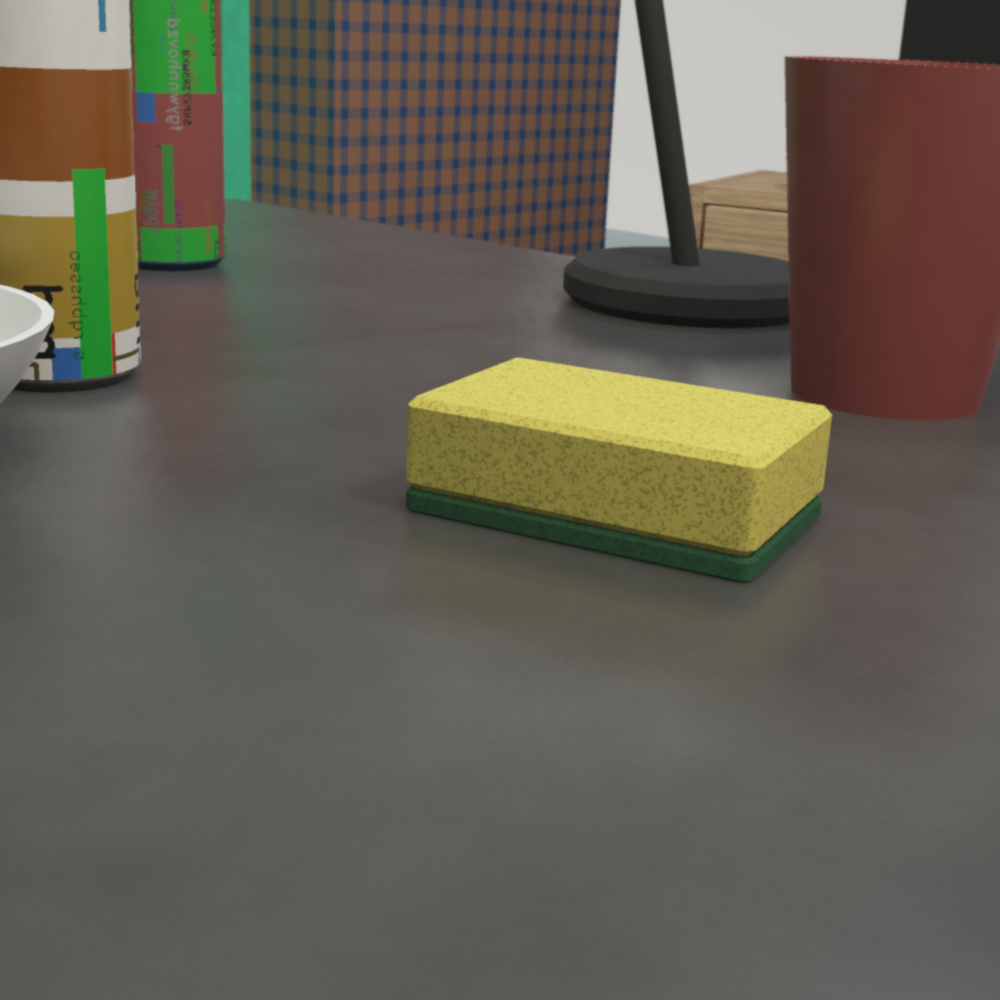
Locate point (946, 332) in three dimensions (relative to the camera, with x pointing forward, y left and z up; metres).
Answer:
(0.462, -0.141, 0.053)

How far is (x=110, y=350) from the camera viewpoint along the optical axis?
0.462 m

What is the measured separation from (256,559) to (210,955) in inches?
5.76

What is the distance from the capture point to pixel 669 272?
626mm

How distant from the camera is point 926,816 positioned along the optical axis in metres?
0.233

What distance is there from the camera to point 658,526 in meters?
0.332

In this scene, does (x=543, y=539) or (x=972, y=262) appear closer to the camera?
(x=543, y=539)

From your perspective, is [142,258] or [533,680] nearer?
[533,680]

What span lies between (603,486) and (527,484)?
0.065 ft

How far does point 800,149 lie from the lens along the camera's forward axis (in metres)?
0.467

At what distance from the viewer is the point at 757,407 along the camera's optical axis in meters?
0.361

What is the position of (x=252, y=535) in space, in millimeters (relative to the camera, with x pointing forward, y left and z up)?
(343, 58, -8)

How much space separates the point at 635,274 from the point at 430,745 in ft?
1.309

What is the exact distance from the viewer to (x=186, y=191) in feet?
2.183

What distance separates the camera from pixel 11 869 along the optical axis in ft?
0.681

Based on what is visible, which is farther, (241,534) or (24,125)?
(24,125)

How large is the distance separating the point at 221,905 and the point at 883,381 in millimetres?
328
